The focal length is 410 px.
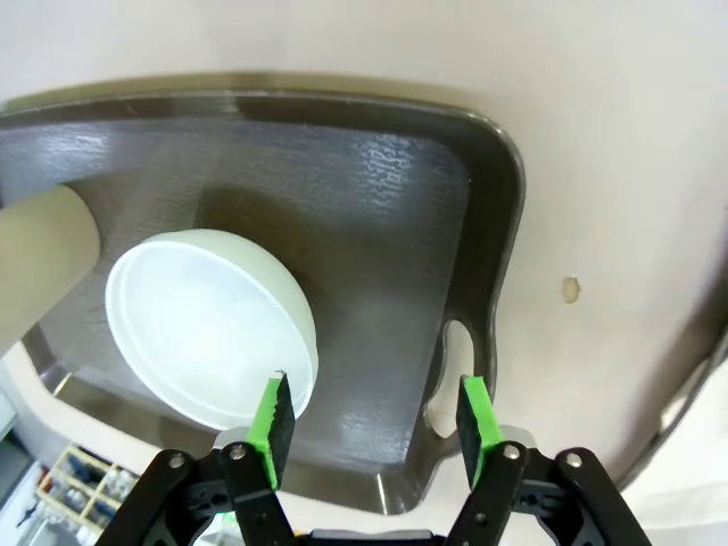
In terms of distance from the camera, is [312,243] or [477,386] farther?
[312,243]

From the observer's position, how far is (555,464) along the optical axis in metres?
0.10

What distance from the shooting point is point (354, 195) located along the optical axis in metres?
0.19

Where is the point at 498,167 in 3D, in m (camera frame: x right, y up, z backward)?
(0.052, 0.044, -0.151)

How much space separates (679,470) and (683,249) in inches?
7.68

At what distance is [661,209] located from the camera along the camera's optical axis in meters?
0.16

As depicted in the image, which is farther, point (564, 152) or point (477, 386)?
point (564, 152)

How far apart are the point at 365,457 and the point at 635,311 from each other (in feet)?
0.69

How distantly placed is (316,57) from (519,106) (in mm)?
89

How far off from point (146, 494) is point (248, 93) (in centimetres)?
14.3

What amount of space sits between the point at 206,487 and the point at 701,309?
0.25 m

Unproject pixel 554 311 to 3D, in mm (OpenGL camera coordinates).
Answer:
(99, -15, -200)

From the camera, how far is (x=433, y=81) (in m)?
0.16

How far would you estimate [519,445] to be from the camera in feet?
0.34

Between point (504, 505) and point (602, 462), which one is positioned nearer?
point (504, 505)

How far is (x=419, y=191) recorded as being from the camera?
181 mm

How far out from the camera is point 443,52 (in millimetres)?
150

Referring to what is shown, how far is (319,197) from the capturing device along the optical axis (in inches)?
7.54

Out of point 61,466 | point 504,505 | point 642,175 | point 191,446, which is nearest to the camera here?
point 504,505

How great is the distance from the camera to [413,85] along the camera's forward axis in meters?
0.16

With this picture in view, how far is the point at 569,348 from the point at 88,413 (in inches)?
16.09

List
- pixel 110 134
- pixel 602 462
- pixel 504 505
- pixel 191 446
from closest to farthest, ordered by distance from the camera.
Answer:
pixel 504 505, pixel 110 134, pixel 602 462, pixel 191 446

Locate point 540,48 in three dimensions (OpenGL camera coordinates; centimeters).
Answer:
(7.1, 9.5, -13.9)
